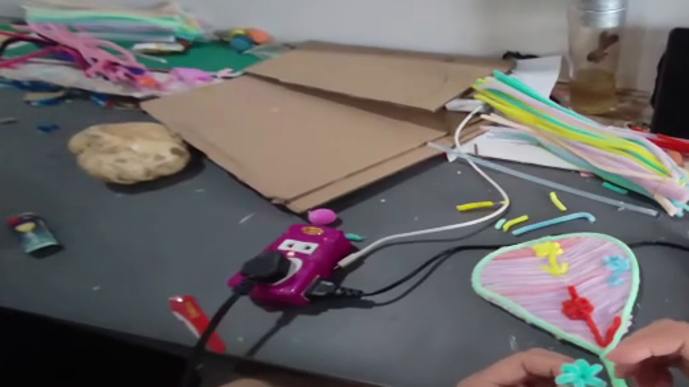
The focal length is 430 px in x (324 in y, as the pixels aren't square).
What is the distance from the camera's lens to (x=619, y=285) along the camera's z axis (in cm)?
31.7

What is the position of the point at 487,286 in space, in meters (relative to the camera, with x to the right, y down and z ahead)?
(0.111, 0.105, 0.374)

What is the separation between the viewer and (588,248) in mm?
364

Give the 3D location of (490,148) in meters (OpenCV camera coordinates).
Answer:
(0.164, -0.082, 0.543)

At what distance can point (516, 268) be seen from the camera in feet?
1.24

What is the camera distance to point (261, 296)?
1.418 ft

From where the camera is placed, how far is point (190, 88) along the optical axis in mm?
794

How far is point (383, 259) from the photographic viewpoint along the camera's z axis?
0.45 m

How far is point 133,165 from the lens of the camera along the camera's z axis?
0.65 meters

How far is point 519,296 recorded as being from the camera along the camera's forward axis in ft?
1.15

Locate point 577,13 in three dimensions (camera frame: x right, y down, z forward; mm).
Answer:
(247, -279, 488)

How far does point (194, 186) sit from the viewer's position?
0.65 meters
